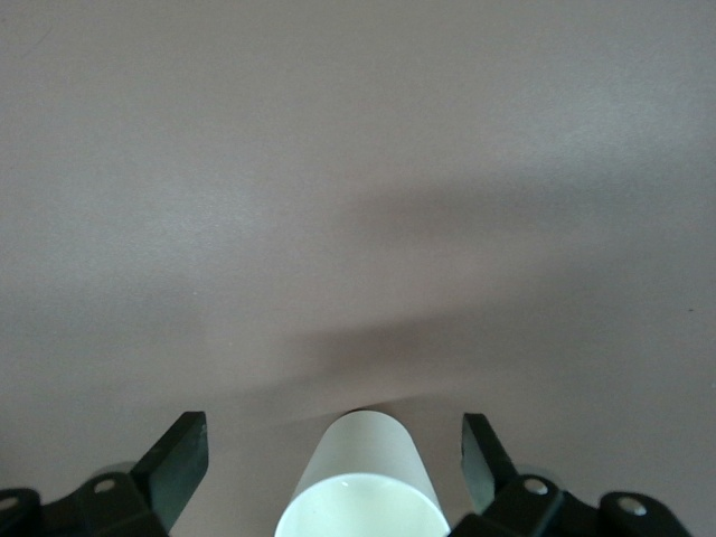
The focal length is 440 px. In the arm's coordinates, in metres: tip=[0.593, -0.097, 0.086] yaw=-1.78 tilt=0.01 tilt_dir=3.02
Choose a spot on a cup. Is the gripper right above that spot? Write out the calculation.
Cup: pixel (365, 474)
Going straight down, the gripper lands at: (344, 363)
Gap right in the picture ≈ 0.012 m
Gap up in the picture ≈ -0.022 m
Picture right, in the arm's axes = (cos(yaw), sin(yaw)) = (cos(-1.78), sin(-1.78)) = (-0.208, -0.978)
Picture up, in the arm's axes = (-sin(yaw), cos(yaw)) = (0.978, -0.208)
Move = gap right × picture right + gap up × picture up = 0.012 × (-0.208, -0.978) + (-0.022) × (0.978, -0.208) = (-0.024, -0.007) m
Target = tip + move = (0.593, -0.097) + (-0.024, -0.007) = (0.569, -0.104) m
Distance to move = √((-0.024)² + (-0.007)²) = 0.025 m
Lined up (within 0.02 m)? 0.025 ≥ 0.02, so no
